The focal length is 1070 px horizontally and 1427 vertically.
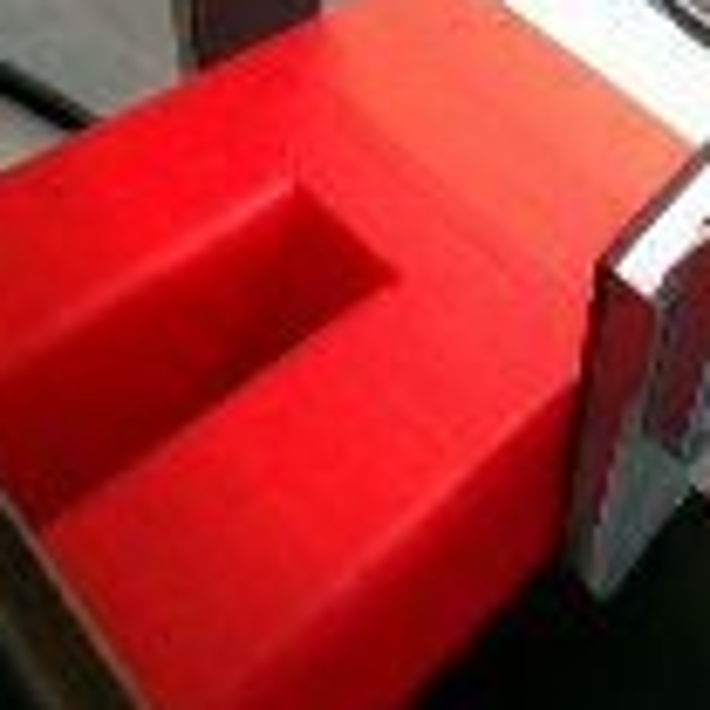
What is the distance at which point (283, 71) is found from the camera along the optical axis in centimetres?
15.2

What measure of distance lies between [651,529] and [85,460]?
7.2 centimetres

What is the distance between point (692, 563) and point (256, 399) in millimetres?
67

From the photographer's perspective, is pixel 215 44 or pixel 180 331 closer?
pixel 180 331

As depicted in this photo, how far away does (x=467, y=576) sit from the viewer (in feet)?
0.388

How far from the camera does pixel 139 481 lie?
0.106 metres

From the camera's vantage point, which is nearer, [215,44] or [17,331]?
[17,331]

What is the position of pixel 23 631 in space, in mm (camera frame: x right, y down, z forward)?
(-22, 14, 69)

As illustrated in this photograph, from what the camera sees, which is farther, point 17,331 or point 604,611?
point 604,611

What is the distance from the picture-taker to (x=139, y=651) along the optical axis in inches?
3.72

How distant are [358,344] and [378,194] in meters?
0.022

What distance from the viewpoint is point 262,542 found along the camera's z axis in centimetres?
10.3

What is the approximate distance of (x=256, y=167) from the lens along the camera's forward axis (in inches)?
5.49

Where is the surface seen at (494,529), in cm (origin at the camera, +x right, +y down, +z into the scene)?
(1.6, 1.5, 11.9)

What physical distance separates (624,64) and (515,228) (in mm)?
2292

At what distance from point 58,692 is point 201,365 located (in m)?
0.072

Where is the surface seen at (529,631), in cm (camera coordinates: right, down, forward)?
(2.5, 3.0, 15.3)

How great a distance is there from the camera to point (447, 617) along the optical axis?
0.119m

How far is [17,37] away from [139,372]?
0.856 ft

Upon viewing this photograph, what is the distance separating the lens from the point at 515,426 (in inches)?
4.64

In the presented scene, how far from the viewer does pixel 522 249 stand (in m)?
0.135
